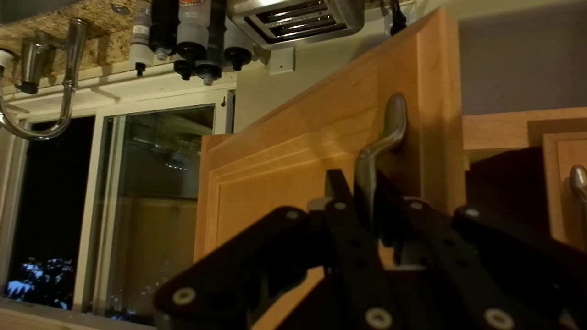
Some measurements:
Pixel 514,139 is how far from the bar handle at 394,117? Roughly is fine. Reply in plain English. The estimated distance from pixel 514,139 to the bar handle at 394,117 is 28 cm.
Going by depth from the camera, is pixel 514,139 the nearer one relative to the bar handle at 394,117? Return a boolean. False
Which is closest to the camera between pixel 254,68 and pixel 35,75? Reply in plain English. From the camera's viewpoint, the closer of pixel 254,68 and pixel 35,75 is pixel 254,68.
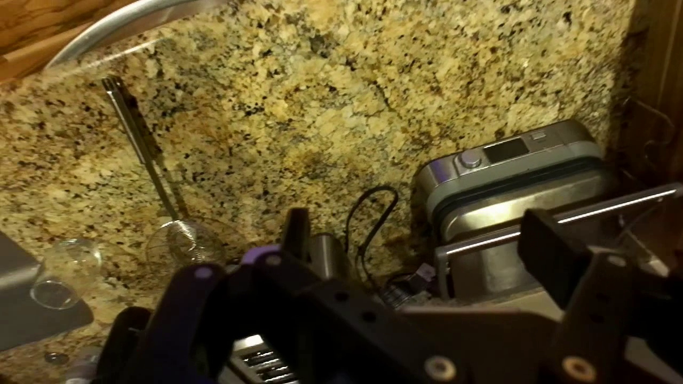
The counter at 319,107 is how far from pixel 299,118? Roughly is fine. Reply in plain English. The estimated distance from the counter at 319,107 to pixel 299,118 is 4 cm.
Which is closest to the camera between pixel 124,284 and pixel 299,118? Reply in plain English. From the camera's viewpoint, the closer of pixel 124,284 and pixel 299,118 is pixel 299,118.
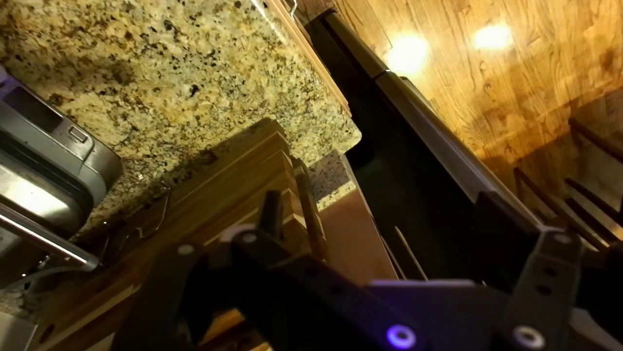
Pixel 455,320 is how far from the bench at 170,98? Roughly is fine. Reply in plain English. The estimated distance from pixel 455,320 to the bench at 170,98 is 57 cm.
Which is closest to the camera between the bench at 170,98 and pixel 455,320? Reply in plain English. From the camera's viewpoint, the closer of the bench at 170,98 and pixel 455,320 is pixel 455,320.
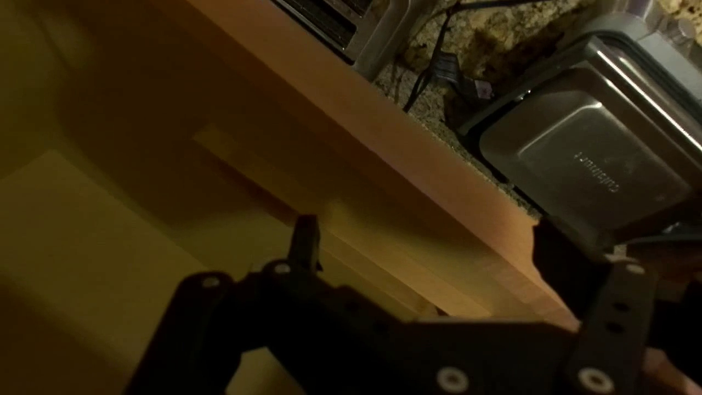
Pixel 370,314 is how far from pixel 632,328? Roughly is fine. Reply in plain English. The estimated distance from pixel 370,314 to pixel 632,328 is 5 cm.
